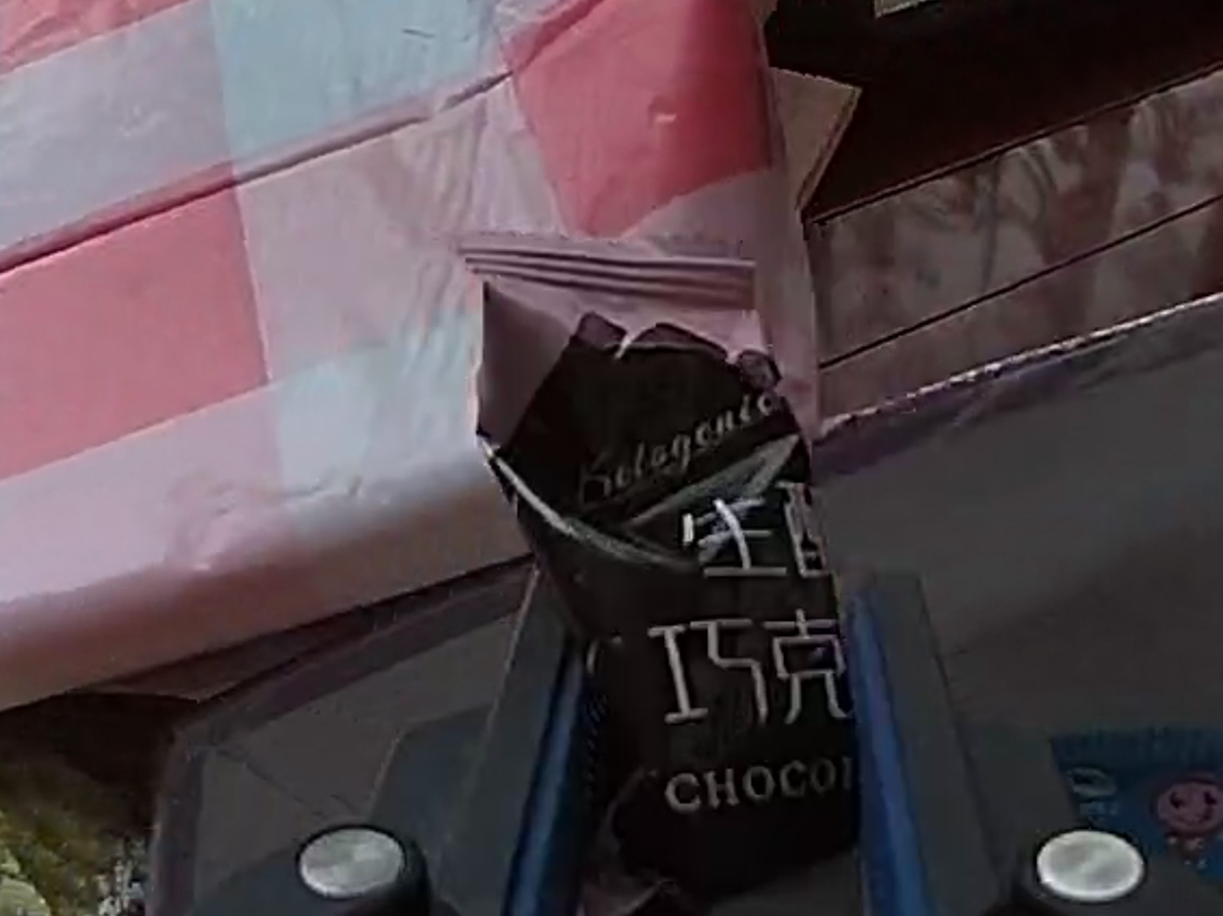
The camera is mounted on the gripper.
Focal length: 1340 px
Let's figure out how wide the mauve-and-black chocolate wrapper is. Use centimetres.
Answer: 2.2 centimetres.
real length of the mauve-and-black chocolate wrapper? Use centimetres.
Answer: 5.2 centimetres.
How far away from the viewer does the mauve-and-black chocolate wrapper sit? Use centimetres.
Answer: 11.6 centimetres.
